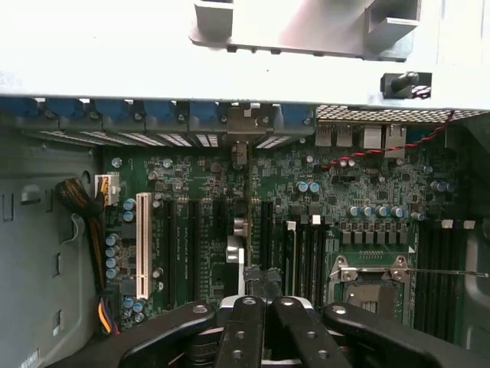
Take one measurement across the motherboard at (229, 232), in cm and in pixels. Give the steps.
Actual span ~ 27.5 cm
Edges: (106, 234), (419, 230)
Span in pixels = sqrt((419 - 106)**2 + (234 - 230)**2) = 313 px
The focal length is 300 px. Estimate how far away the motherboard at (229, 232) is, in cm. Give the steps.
Distance from the camera = focal length * actual span / span in pixels = 300 * 27.5 / 313 = 26.4 cm
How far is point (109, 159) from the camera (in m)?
0.250
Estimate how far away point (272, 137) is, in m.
0.168
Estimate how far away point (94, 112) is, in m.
0.141
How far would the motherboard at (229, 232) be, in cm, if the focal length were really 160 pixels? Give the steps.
Distance from the camera = focal length * actual span / span in pixels = 160 * 27.5 / 313 = 14.1 cm
